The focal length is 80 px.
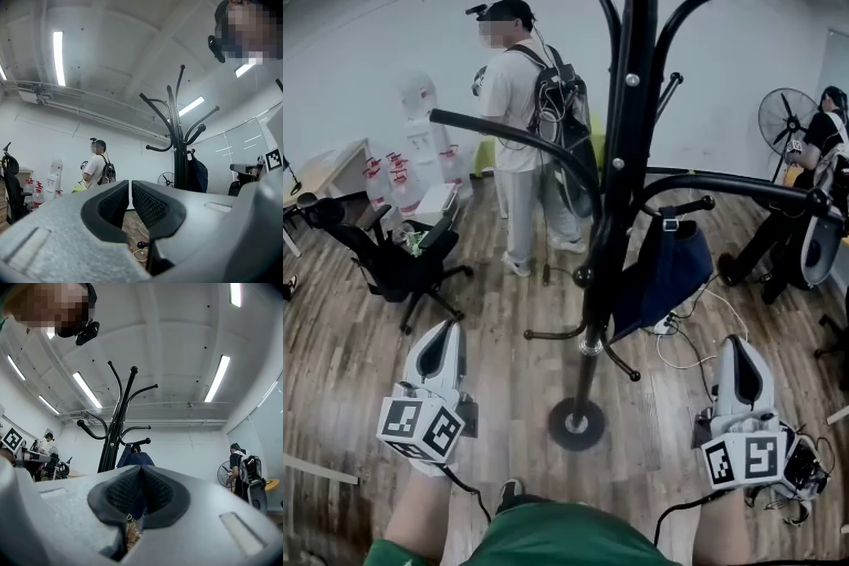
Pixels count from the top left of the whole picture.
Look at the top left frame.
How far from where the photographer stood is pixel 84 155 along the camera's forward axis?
2.16 m

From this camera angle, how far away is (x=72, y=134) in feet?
6.92

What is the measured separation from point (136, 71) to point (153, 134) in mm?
2202

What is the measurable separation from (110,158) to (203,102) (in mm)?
3922

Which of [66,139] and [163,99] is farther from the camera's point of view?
[163,99]

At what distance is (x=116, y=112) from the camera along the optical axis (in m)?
3.00

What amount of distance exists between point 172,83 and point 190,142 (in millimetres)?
2891

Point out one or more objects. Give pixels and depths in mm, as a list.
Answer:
- rack (179, 150): 284 mm

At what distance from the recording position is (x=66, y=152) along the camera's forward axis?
187.2cm

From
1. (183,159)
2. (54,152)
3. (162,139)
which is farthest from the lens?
(162,139)

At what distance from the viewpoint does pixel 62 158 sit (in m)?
1.75

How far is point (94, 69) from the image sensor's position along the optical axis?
176.3 cm

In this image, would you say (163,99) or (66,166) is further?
(163,99)

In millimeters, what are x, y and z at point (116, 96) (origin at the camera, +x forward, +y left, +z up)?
(2795, 910, 1699)

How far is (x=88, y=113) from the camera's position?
2.14 metres

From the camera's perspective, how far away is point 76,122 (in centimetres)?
229.4

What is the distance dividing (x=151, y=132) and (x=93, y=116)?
2082mm

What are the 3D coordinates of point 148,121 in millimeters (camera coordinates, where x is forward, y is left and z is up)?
(3677, -340, 899)
